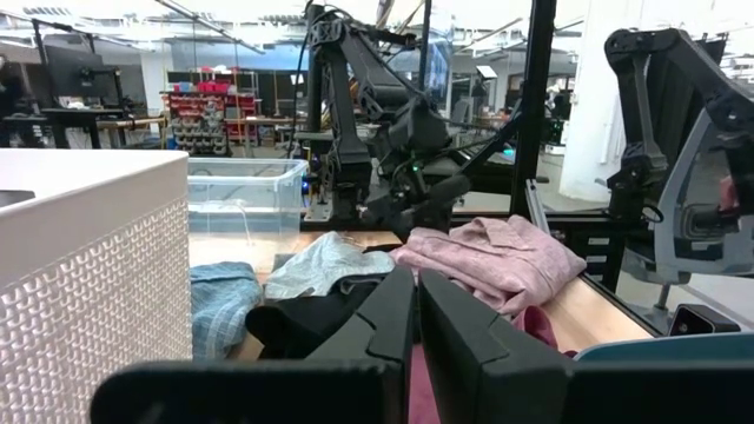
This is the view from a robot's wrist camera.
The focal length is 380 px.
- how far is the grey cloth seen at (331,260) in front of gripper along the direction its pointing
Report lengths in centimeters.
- approximately 35.6 centimeters
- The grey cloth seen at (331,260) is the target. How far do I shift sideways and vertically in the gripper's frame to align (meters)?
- 0.075 meters left and 0.170 meters down
